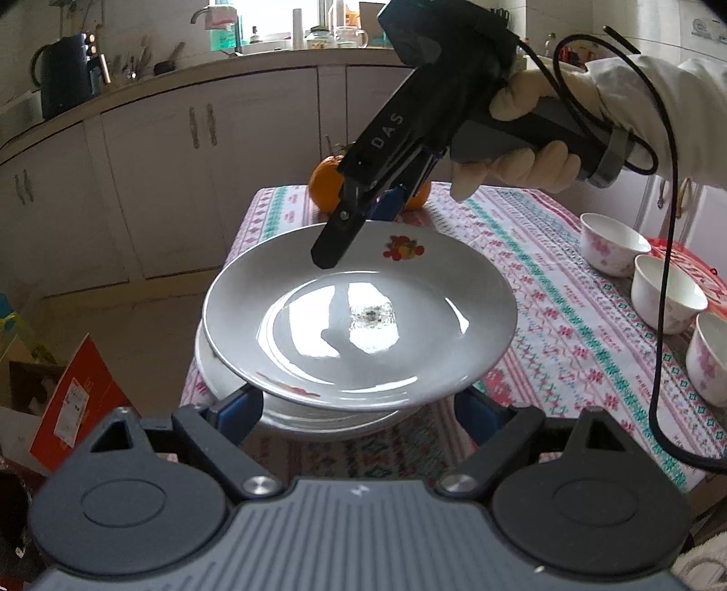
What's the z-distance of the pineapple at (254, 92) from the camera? I don't see any pineapple in this image.
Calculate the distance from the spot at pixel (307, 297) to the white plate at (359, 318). ~4.0 centimeters
